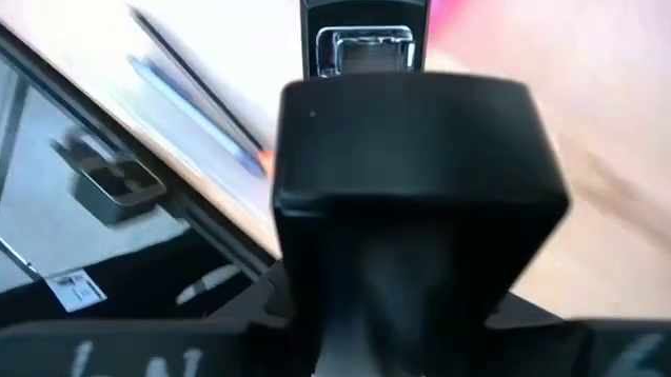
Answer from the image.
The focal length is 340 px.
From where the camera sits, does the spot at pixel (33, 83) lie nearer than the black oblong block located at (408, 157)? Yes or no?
No.

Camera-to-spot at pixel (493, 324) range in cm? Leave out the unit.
6

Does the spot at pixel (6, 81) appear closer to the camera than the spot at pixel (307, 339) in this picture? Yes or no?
No.

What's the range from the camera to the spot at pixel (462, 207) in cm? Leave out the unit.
4

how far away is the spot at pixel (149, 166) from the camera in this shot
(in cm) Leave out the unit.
28

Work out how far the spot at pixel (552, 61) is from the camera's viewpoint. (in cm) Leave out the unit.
18

